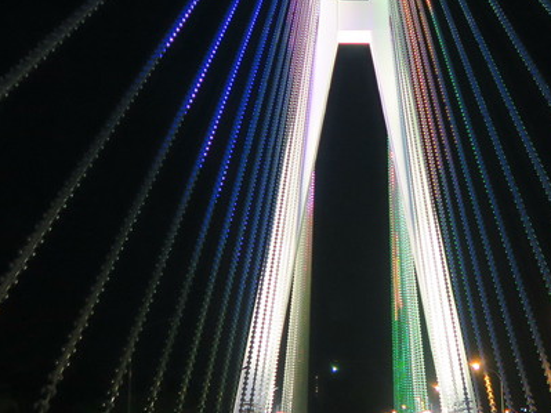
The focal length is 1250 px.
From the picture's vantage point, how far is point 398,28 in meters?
45.7

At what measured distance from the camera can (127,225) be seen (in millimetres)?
32407

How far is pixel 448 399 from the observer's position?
253 ft

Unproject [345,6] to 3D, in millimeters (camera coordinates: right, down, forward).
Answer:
(3105, -8767, 54451)

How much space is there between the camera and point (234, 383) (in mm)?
77887

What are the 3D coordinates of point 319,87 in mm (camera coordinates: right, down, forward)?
(2042, -5402, 56728)

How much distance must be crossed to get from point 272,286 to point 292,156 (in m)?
10.9

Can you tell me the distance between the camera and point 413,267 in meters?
67.5

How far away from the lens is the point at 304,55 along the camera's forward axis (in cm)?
5033

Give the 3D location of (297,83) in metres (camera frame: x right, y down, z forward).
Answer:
(0.95, -5.10, 51.79)

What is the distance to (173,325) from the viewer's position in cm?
4311

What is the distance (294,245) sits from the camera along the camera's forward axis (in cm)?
7471

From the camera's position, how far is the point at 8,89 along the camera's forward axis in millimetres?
20940
